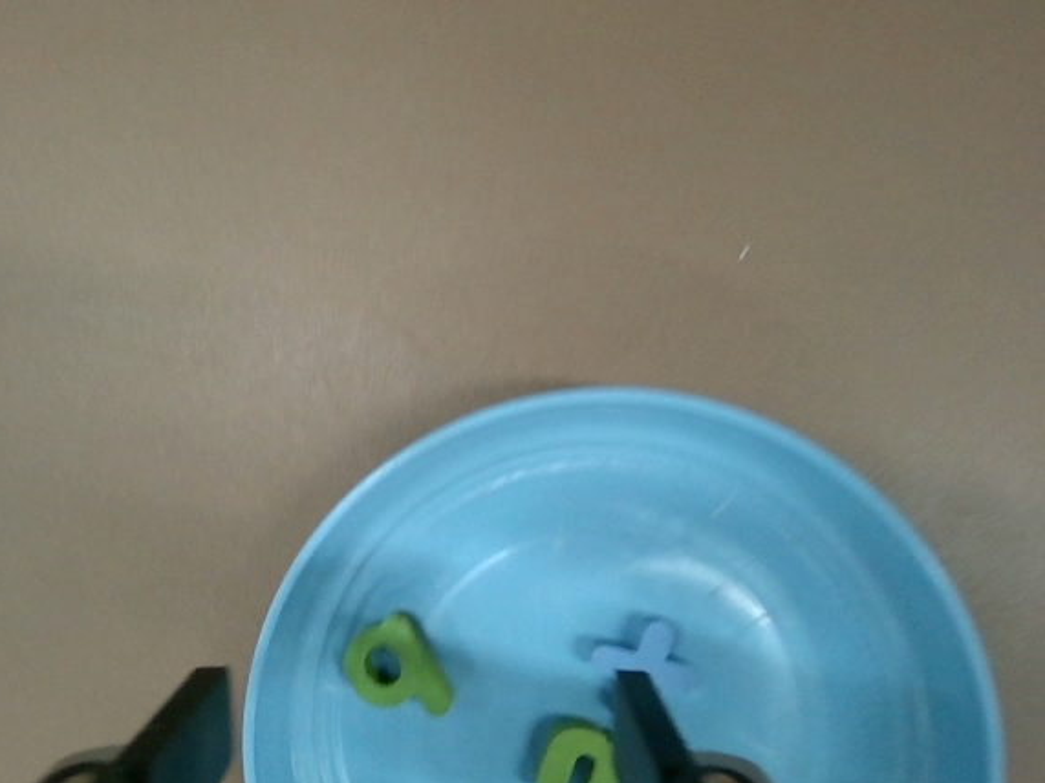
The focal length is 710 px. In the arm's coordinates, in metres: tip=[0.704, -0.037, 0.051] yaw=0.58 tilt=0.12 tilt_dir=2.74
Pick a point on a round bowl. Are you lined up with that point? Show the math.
Round bowl: at (396, 666)
Where the gripper would land: (441, 657)
Gap right in the image ≈ -0.014 m
Gap up in the image ≈ -0.004 m
Image right, in the arm's axes = (cos(yaw), sin(yaw)) = (cos(0.58), sin(0.58)) = (0.836, 0.548)
Image up, in the arm's axes = (-sin(yaw), cos(yaw)) = (-0.548, 0.836)
Move = gap right · image right + gap up · image up = -0.014 · (0.836, 0.548) + (-0.004) · (-0.548, 0.836) = (-0.010, -0.011) m
New position = tip + move = (0.704, -0.037) + (-0.010, -0.011) = (0.694, -0.048) m
Distance to move = √((-0.010)² + (-0.011)²) = 0.015 m
Lined up (within 0.02 m)? 0.015 < 0.02, so yes
